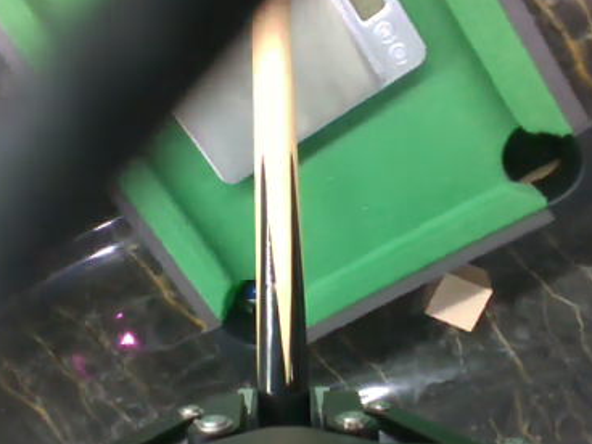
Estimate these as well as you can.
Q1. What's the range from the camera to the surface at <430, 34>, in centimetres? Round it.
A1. 36 centimetres

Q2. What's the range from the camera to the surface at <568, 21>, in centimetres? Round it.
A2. 40 centimetres

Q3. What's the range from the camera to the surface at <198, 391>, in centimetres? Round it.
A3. 51 centimetres

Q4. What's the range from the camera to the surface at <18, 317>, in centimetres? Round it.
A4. 51 centimetres

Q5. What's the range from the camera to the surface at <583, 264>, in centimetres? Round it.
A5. 45 centimetres

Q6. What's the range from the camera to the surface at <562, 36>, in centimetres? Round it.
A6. 40 centimetres

